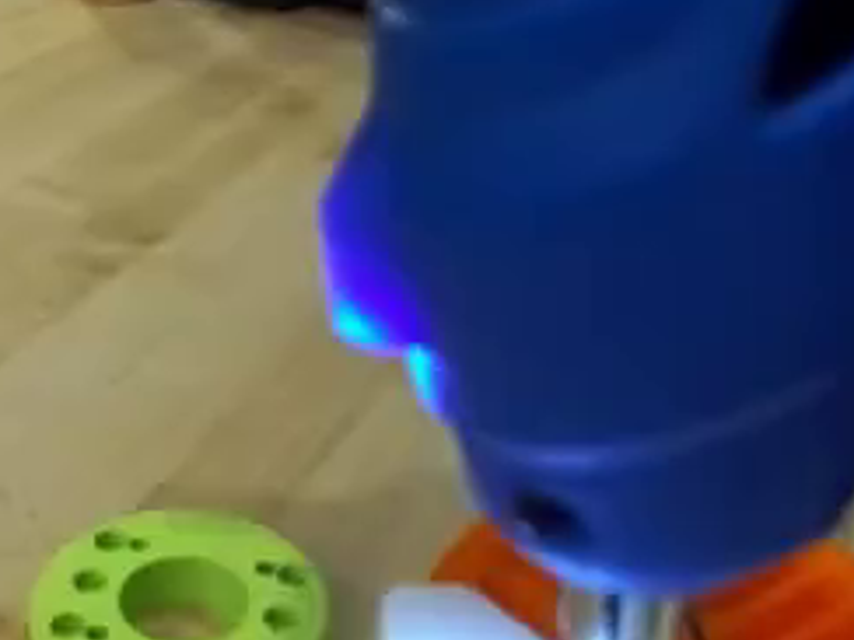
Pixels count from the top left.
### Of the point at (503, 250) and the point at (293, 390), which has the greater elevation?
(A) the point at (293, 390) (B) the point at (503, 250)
(B) the point at (503, 250)

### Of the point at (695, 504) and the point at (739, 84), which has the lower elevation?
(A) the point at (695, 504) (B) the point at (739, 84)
(A) the point at (695, 504)

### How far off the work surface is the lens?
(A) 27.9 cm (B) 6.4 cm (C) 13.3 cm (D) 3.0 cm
(A) 27.9 cm

